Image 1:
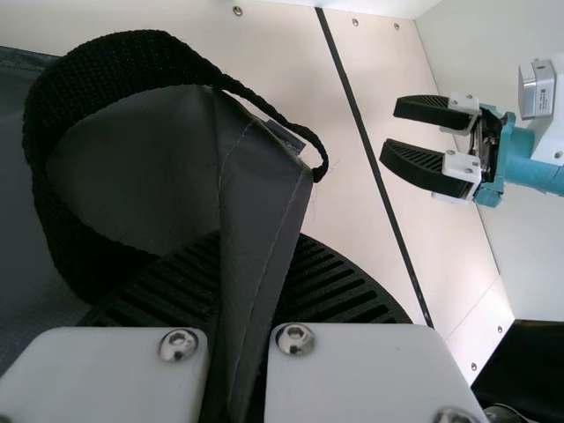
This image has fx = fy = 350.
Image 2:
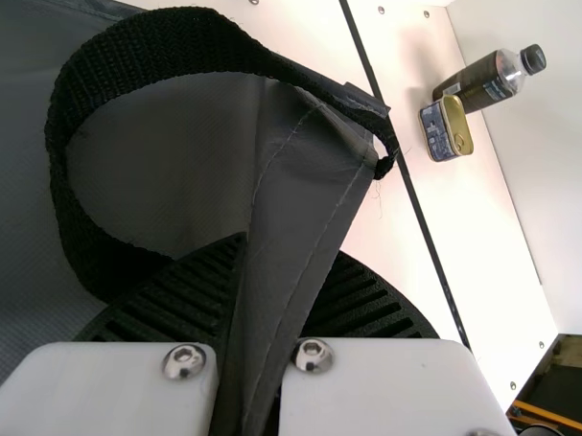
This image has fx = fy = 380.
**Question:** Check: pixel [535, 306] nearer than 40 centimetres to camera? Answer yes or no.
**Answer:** No.

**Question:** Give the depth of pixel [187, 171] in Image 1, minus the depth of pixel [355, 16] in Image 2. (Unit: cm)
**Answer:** -27.5 centimetres.

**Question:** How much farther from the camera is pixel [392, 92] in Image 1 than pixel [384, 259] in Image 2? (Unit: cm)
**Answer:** 12.3 centimetres.

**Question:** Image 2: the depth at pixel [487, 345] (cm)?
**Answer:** 61.7 centimetres.

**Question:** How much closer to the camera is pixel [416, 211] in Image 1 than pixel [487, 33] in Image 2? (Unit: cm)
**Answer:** 9.8 centimetres.

